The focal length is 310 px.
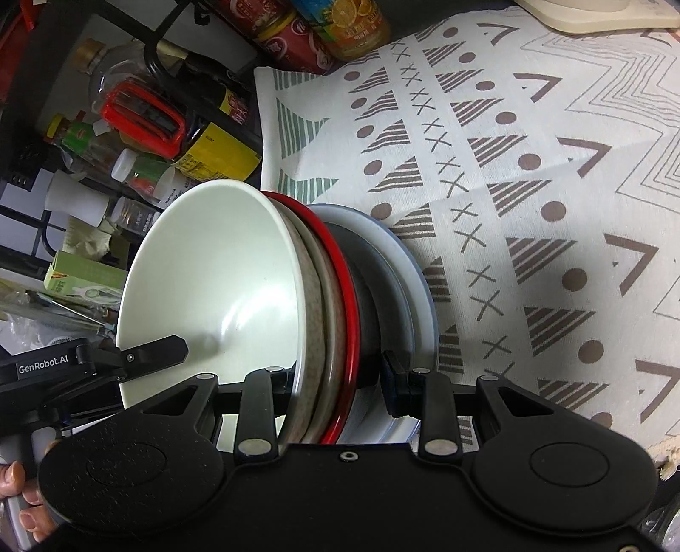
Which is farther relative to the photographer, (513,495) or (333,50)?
(333,50)

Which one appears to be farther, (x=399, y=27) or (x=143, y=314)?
(x=399, y=27)

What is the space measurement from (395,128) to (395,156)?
31 millimetres

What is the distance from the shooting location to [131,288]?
15.1 centimetres

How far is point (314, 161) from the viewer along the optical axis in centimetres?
29.3

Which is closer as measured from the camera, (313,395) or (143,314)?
(313,395)

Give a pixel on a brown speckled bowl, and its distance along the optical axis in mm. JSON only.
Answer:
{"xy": [315, 297], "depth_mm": 106}

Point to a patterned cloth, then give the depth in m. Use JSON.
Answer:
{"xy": [510, 170], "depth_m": 0.194}

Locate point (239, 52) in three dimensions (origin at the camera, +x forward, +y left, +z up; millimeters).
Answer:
(308, 138, 288)

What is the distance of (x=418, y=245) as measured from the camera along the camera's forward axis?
0.215 meters

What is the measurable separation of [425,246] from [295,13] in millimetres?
300

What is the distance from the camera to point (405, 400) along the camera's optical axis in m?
0.098

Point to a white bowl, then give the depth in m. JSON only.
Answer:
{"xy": [213, 272], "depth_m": 0.174}

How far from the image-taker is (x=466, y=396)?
0.087 metres

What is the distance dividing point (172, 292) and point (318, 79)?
0.946ft

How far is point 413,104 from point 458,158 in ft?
0.255

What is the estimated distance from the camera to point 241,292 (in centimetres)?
18.3

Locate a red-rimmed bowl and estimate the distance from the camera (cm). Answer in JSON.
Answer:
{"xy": [340, 272], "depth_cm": 11.9}

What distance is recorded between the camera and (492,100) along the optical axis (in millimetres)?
213

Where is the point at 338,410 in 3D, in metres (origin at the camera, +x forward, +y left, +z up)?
(0.104, 0.004, -0.046)

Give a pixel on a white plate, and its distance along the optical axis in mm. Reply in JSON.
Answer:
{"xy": [408, 272], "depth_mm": 172}

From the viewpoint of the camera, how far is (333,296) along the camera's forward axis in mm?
111
